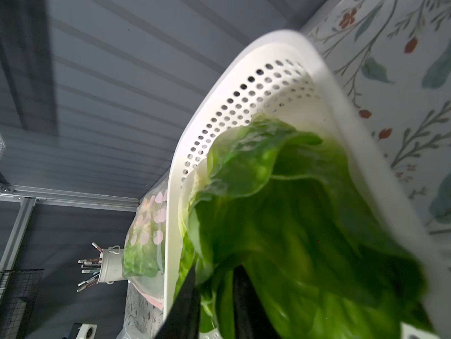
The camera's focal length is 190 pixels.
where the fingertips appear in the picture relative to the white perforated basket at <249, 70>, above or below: below
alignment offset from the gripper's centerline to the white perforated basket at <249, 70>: 2.8 centimetres right and 8.3 centimetres up
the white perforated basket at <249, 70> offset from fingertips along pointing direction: 13.7 centimetres
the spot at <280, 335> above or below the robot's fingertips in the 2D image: below
